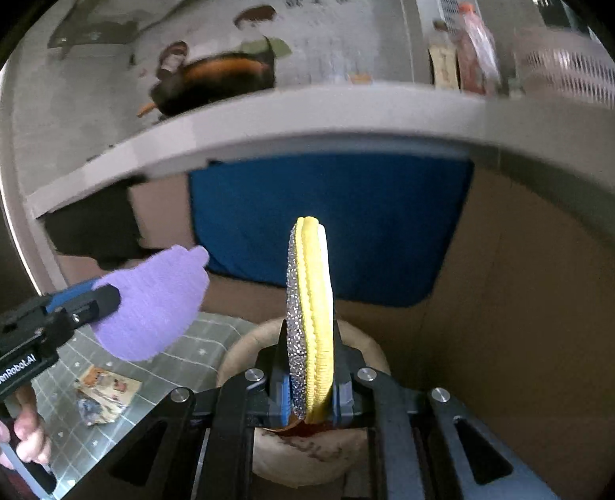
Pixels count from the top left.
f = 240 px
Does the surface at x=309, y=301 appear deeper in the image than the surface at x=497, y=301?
No

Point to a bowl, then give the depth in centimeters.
x=310, y=451, 20.1 centimetres

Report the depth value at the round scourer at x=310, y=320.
8.1 centimetres

